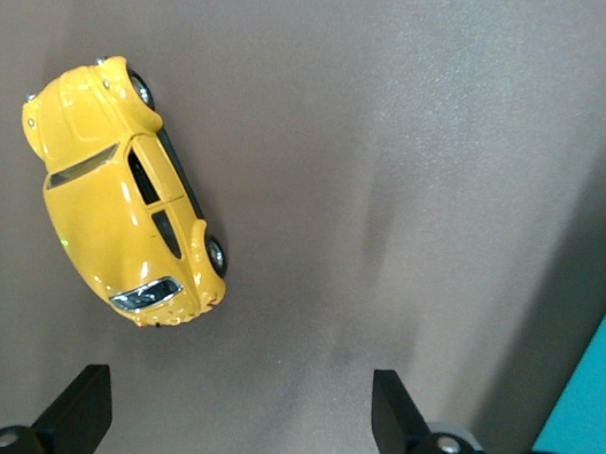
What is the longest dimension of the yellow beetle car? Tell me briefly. The maximum extent of the yellow beetle car is roughly 102 millimetres.
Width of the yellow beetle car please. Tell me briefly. The yellow beetle car is roughly 51 millimetres across.
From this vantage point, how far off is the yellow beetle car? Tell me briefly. The range from the camera to the yellow beetle car is 148 millimetres.
